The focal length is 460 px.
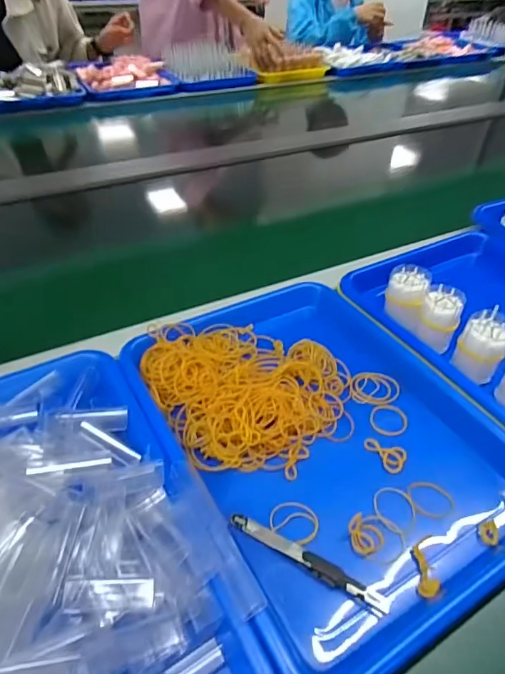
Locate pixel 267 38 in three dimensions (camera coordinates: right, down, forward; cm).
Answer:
(4.1, -79.2, 121.2)

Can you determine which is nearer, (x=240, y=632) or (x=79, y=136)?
(x=240, y=632)

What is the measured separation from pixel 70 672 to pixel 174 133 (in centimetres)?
155.2

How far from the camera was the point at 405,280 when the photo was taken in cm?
46.2

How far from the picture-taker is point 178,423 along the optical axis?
39.9 cm

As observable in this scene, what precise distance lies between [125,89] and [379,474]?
1.147 m

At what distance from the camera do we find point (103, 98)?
1116 millimetres

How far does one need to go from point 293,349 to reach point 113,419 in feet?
0.611

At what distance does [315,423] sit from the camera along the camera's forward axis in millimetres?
398

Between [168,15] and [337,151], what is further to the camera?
[337,151]

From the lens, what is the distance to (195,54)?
1335 millimetres

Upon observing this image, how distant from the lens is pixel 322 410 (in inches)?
16.30

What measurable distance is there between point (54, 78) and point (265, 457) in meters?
1.107

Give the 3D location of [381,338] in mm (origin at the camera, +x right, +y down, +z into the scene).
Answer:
(134, 1, 471)

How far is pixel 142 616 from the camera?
276 mm

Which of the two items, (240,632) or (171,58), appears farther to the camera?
(171,58)

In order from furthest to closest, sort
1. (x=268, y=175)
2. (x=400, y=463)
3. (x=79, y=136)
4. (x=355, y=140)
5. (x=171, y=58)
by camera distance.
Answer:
(x=268, y=175) → (x=355, y=140) → (x=79, y=136) → (x=171, y=58) → (x=400, y=463)

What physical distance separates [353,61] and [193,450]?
1.364 metres

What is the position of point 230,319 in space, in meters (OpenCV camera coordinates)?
(-0.024, -0.019, 0.490)

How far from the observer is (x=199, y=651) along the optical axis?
27.5 cm

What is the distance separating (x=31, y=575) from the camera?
259mm

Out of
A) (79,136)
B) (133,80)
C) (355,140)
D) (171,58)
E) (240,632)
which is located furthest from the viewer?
(355,140)

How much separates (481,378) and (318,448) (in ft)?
0.580
